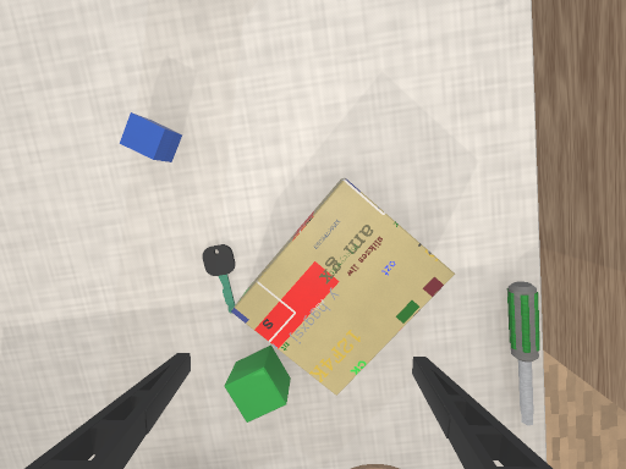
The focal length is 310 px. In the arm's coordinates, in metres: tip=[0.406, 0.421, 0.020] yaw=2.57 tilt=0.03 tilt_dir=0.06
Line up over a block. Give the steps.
Block: pixel (150, 138)
Going straight down, the gripper lands at: (308, 300)
Gap right in the picture ≈ -0.109 m
Gap up in the picture ≈ 0.106 m
Picture right, in the arm's axes = (cos(yaw), sin(yaw)) = (cos(2.57), sin(2.57)) = (-0.841, 0.541)
Picture up, in the arm's axes = (-sin(yaw), cos(yaw)) = (-0.541, -0.841)
Move = gap right · picture right + gap up · picture up = -0.109 · (-0.841, 0.541) + 0.106 · (-0.541, -0.841) = (0.034, -0.148) m
Goal = tip + move = (0.406, 0.421) + (0.034, -0.148) = (0.440, 0.273) m
Distance to move = √(0.034² + (-0.148)²) = 0.152 m
Lined up before the move (within 0.02 m)? 0.152 ≥ 0.02, so no
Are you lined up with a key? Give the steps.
Key: pixel (221, 269)
Going straight down, the gripper lands at: (308, 300)
Gap right in the picture ≈ -0.071 m
Gap up in the picture ≈ 0.008 m
Picture right, in the arm's axes = (cos(yaw), sin(yaw)) = (cos(2.57), sin(2.57)) = (-0.841, 0.541)
Picture up, in the arm's axes = (-sin(yaw), cos(yaw)) = (-0.541, -0.841)
Move = gap right · picture right + gap up · picture up = -0.071 · (-0.841, 0.541) + 0.008 · (-0.541, -0.841) = (0.055, -0.045) m
Goal = tip + move = (0.406, 0.421) + (0.055, -0.045) = (0.461, 0.376) m
Distance to move = √(0.055² + (-0.045)²) = 0.071 m
Lined up (within 0.02 m)? 0.071 ≥ 0.02, so no
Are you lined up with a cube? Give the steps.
Cube: pixel (258, 384)
Going straight down, the gripper lands at: (308, 300)
Gap right in the picture ≈ -0.037 m
Gap up in the picture ≈ -0.070 m
Picture right, in the arm's axes = (cos(yaw), sin(yaw)) = (cos(2.57), sin(2.57)) = (-0.841, 0.541)
Picture up, in the arm's axes = (-sin(yaw), cos(yaw)) = (-0.541, -0.841)
Move = gap right · picture right + gap up · picture up = -0.037 · (-0.841, 0.541) + (-0.070) · (-0.541, -0.841) = (0.069, 0.039) m
Goal = tip + move = (0.406, 0.421) + (0.069, 0.039) = (0.475, 0.460) m
Distance to move = √(0.069² + 0.039²) = 0.079 m
Lined up (within 0.02 m)? 0.079 ≥ 0.02, so no
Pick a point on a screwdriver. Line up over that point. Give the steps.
Screwdriver: pixel (525, 340)
Going straight down, the gripper lands at: (308, 300)
Gap right in the picture ≈ 0.163 m
Gap up in the picture ≈ -0.038 m
Picture right, in the arm's axes = (cos(yaw), sin(yaw)) = (cos(2.57), sin(2.57)) = (-0.841, 0.541)
Picture up, in the arm's axes = (-sin(yaw), cos(yaw)) = (-0.541, -0.841)
Move = gap right · picture right + gap up · picture up = 0.163 · (-0.841, 0.541) + (-0.038) · (-0.541, -0.841) = (-0.117, 0.120) m
Goal = tip + move = (0.406, 0.421) + (-0.117, 0.120) = (0.289, 0.541) m
Distance to move = √((-0.117)² + 0.120²) = 0.168 m
Lined up before the move (within 0.02 m)? 0.168 ≥ 0.02, so no
